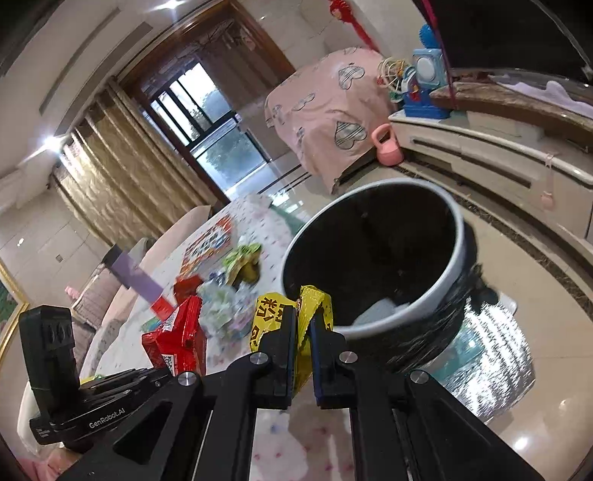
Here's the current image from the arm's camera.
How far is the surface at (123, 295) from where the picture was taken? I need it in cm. 163.7 cm from the camera.
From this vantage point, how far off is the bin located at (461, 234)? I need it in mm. The depth is 150 mm.
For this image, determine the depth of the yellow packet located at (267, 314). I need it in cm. The depth is 12.6 cm.
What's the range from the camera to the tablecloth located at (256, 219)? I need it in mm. It's roughly 518 mm from the lens.
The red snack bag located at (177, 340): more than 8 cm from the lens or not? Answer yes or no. yes
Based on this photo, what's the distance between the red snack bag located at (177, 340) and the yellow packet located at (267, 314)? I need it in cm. approx 7.3 cm
